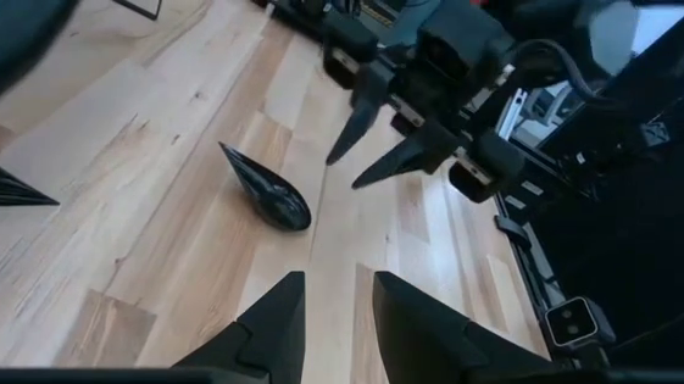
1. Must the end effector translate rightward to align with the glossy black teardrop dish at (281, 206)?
no
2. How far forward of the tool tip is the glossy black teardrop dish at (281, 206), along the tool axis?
Estimated 8.1 inches.
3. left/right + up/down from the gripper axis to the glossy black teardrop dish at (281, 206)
The gripper should go 1.2 inches to the left and 1.6 inches down.
